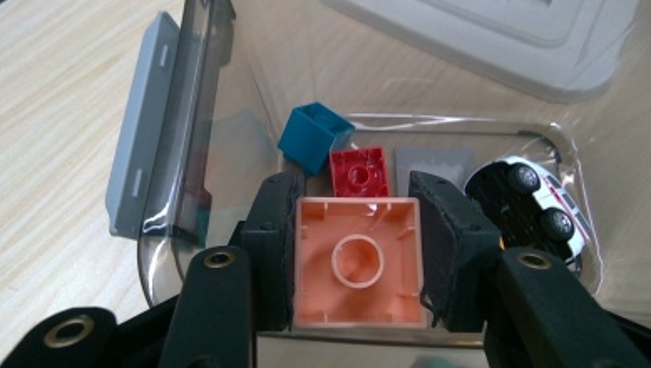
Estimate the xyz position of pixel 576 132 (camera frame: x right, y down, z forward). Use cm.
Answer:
(17.4, -3.5, 25.1)

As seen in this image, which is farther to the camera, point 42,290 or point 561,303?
point 42,290

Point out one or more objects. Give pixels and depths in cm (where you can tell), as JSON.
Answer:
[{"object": "red block", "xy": [358, 169], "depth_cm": 21.1}, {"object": "toy car", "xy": [527, 204], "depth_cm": 19.1}, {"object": "salmon block", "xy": [358, 261], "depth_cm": 9.1}, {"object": "clear bin", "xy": [206, 126]}, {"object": "blue block", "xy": [317, 136], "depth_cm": 21.2}]

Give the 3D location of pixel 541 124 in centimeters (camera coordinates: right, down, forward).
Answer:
(15.0, -4.1, 25.2)

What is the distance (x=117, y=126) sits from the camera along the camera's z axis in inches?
10.04

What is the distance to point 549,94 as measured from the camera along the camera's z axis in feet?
0.841

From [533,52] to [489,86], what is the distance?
0.133ft

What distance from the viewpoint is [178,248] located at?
0.099 metres

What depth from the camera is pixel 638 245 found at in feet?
0.738

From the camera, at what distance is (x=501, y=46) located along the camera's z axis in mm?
267

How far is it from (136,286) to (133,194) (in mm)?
125

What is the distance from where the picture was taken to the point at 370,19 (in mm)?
282

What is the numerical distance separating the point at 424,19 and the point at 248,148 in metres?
0.187

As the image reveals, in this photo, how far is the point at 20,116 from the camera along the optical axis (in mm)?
258

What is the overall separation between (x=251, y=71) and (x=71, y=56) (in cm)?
19.4

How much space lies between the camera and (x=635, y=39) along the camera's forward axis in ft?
0.902

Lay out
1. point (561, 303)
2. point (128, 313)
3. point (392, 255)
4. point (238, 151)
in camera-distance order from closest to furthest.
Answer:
point (561, 303), point (392, 255), point (238, 151), point (128, 313)

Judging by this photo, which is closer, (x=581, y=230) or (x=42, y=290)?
(x=581, y=230)
